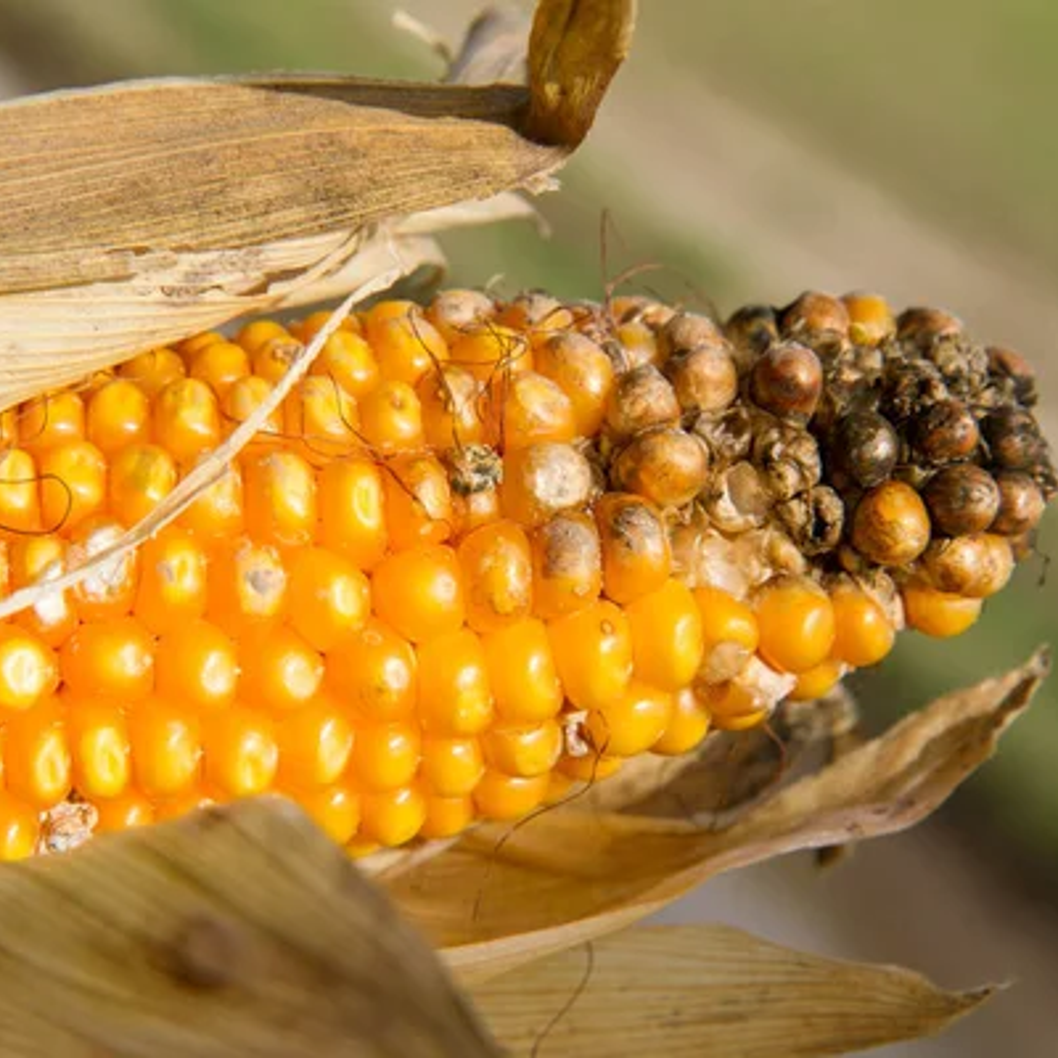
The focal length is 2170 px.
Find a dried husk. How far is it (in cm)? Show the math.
Pixel: (678, 855)
Edges: (419, 924), (1043, 675)
Size in pixels = sqrt((1043 - 419)^2 + (924 - 675)^2) = 672 px
Real size ≈ 6.5 cm
Distance = focal length * real size / size in pixels = 2170 * 6.5 / 672 = 21.0 cm
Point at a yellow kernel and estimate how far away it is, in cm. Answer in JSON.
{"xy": [667, 636], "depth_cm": 18.2}
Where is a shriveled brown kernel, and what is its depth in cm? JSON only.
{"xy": [630, 546], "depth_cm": 17.9}
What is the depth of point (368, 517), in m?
0.18
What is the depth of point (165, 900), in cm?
15.9
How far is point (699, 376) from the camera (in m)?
0.19
